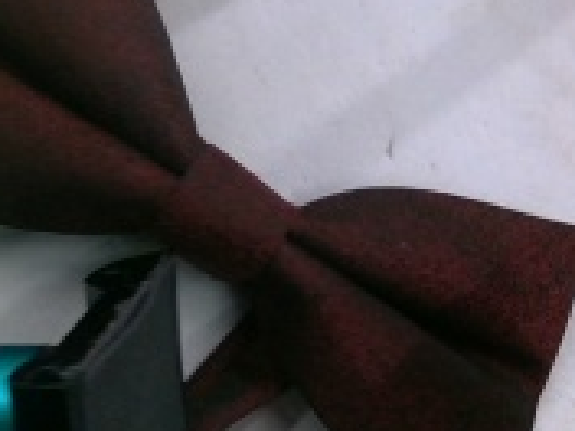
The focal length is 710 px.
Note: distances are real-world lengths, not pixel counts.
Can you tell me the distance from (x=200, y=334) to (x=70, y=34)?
48mm

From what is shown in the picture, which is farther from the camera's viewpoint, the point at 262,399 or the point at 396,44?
the point at 396,44

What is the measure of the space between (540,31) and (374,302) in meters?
0.072

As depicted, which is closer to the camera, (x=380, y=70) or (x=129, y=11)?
(x=129, y=11)

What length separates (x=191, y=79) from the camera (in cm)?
12.2

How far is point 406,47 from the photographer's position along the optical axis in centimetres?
13.4

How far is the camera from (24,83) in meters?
0.098

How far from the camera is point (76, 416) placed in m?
0.061

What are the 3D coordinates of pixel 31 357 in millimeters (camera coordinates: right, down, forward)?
(-24, 14, 68)

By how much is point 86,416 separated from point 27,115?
4.8cm

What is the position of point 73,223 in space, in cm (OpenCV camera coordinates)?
(-2.9, 0.1, 10.0)

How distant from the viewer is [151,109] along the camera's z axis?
9.8cm

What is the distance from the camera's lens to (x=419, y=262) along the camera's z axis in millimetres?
106

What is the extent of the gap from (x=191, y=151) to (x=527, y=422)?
0.197ft

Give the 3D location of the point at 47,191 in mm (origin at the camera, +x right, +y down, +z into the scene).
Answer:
(-32, -3, 97)

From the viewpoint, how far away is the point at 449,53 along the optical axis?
0.135m

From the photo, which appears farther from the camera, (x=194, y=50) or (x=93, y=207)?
(x=194, y=50)

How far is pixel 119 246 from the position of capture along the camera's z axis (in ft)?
0.354

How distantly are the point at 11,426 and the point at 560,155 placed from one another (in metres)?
0.110

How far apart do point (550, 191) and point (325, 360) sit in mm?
60

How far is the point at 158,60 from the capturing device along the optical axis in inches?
3.94
